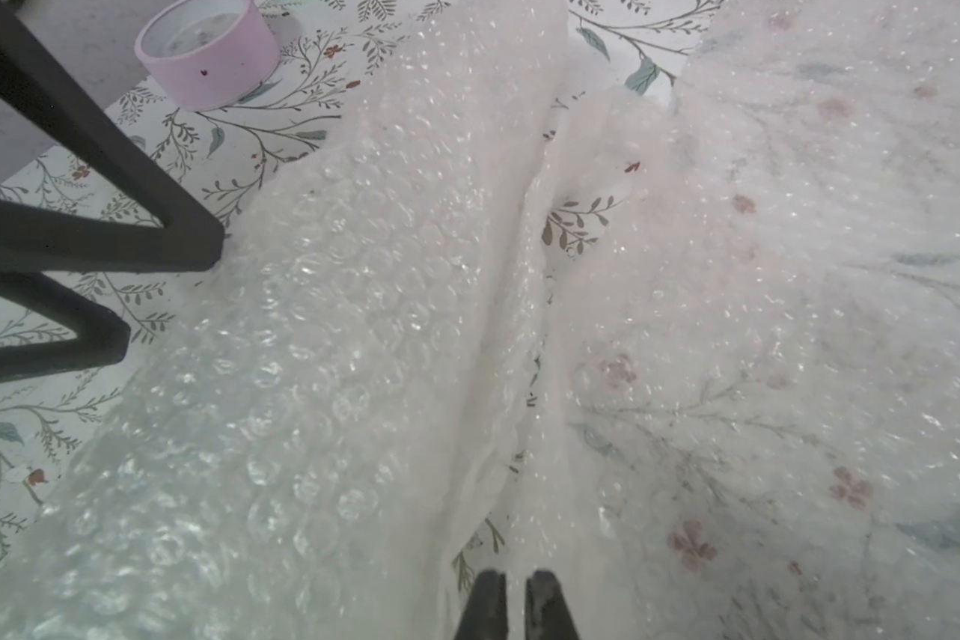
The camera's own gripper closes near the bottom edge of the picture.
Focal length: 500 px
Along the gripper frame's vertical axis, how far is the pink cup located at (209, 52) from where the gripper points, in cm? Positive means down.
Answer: -8.6
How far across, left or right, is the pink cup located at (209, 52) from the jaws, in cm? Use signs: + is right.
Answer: -20.0
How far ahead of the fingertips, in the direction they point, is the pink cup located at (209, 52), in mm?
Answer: 296
